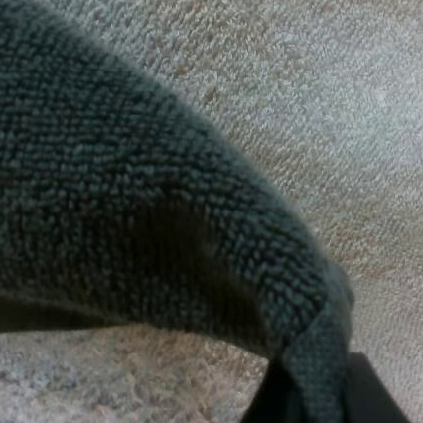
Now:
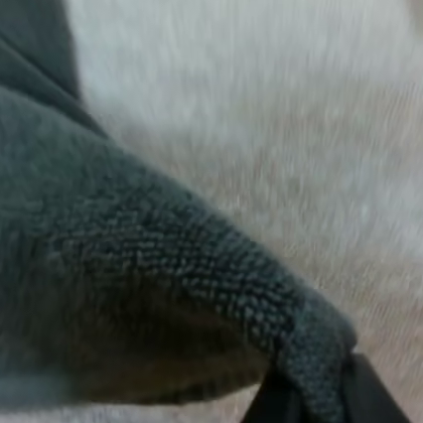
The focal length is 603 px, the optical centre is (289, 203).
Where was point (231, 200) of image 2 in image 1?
[207, 75]
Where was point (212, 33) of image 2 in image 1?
out of view
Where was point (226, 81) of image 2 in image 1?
out of view
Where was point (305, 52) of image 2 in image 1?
out of view
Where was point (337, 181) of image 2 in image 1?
[350, 56]
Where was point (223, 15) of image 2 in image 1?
out of view
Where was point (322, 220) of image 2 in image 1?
[327, 108]
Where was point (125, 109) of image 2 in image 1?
out of view
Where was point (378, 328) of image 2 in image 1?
[389, 246]
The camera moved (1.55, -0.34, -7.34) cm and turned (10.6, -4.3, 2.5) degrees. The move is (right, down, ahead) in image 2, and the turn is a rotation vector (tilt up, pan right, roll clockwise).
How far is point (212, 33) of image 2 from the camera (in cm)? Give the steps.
Match in image 1: out of view, so can't triangulate
Depth by eye ~ 31.2 cm
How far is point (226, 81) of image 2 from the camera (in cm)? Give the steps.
Match in image 1: out of view, so can't triangulate
Depth by eye ~ 31.2 cm
